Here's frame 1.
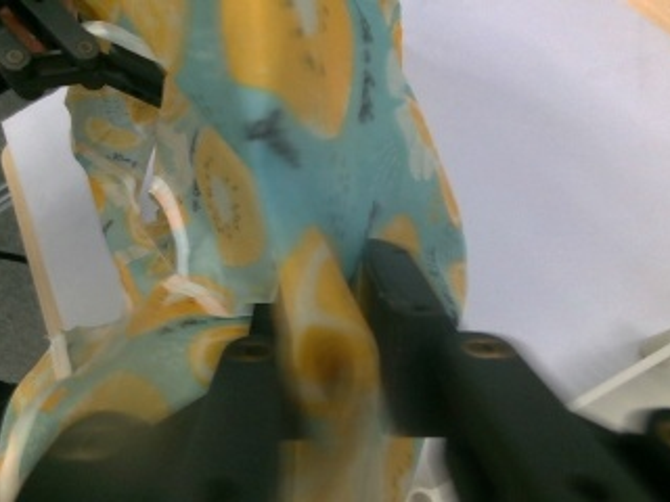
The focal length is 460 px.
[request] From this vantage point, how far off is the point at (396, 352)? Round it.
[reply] 0.08 m
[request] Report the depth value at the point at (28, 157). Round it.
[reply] 0.39 m
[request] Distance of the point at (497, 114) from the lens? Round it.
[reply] 0.35 m
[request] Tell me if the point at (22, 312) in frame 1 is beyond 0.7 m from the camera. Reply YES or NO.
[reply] YES
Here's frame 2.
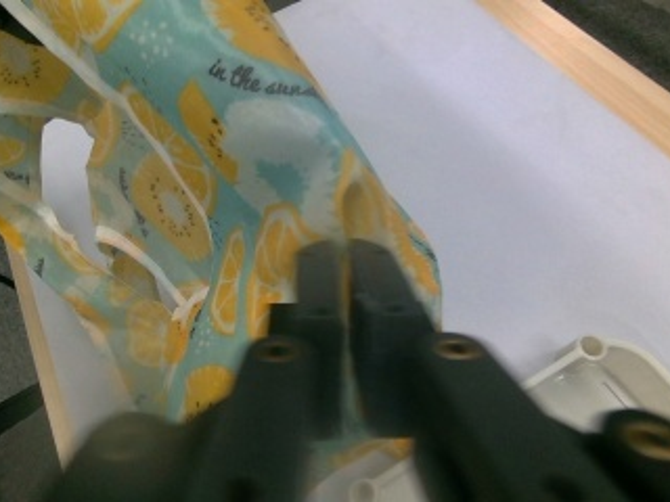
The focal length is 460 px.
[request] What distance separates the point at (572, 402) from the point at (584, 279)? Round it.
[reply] 0.09 m
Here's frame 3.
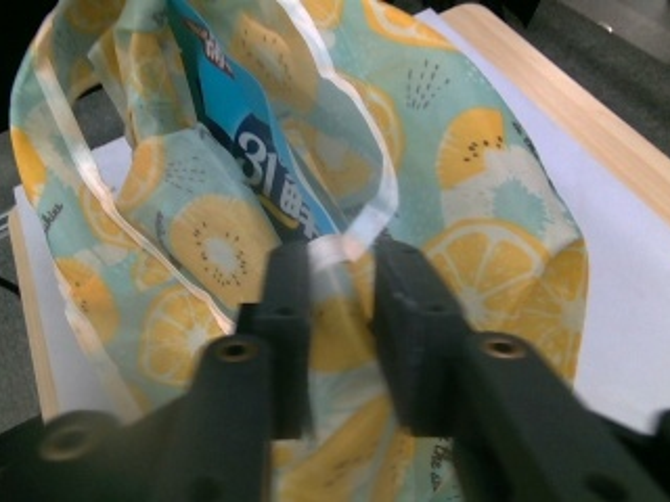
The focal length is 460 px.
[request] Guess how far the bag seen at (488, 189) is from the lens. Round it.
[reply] 0.13 m
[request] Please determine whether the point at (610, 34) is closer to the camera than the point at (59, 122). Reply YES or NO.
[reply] NO
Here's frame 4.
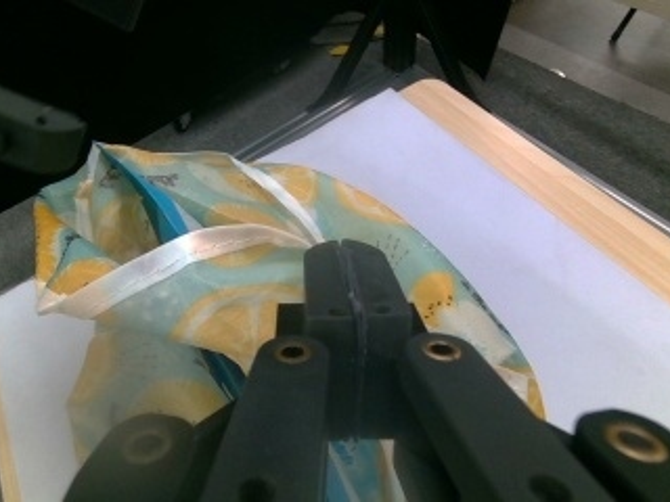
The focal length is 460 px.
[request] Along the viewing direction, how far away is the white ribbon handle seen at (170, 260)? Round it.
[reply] 0.16 m
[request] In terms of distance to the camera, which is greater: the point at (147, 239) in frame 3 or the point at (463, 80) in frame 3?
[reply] the point at (147, 239) in frame 3
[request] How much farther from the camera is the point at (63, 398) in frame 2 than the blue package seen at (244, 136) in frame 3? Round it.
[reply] 0.16 m
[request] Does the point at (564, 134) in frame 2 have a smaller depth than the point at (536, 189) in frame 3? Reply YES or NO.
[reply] NO
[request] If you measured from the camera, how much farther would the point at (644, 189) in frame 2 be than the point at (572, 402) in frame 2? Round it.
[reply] 0.06 m
